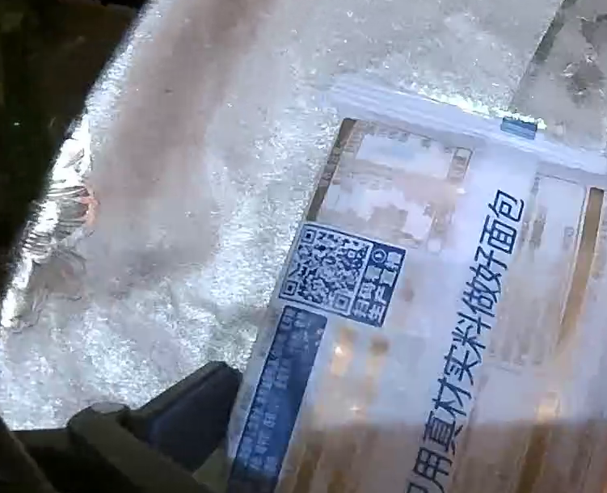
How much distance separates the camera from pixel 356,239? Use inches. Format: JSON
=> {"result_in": 5.5}
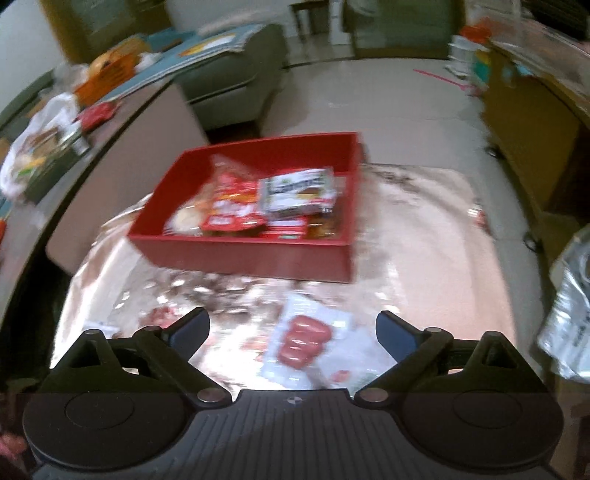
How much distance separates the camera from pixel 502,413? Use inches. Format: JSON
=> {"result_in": 1.6}
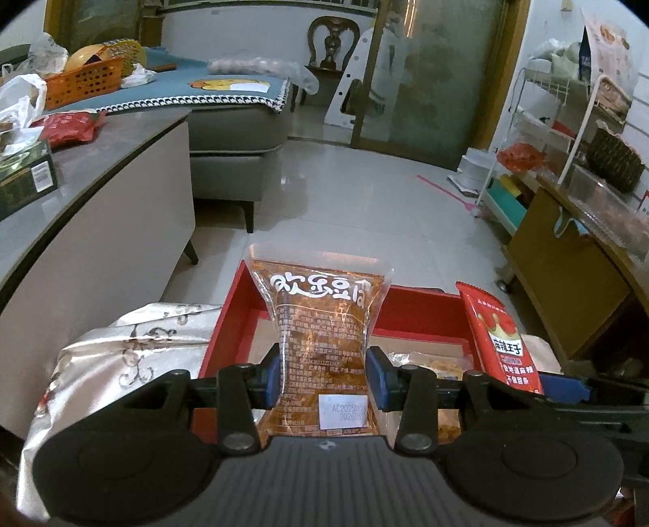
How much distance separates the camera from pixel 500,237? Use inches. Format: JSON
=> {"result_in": 44.8}
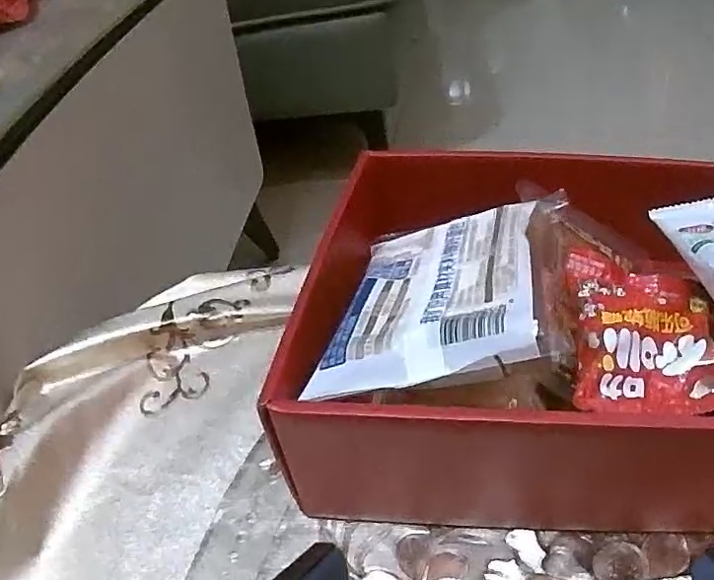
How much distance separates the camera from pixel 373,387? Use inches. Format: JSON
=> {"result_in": 10.1}
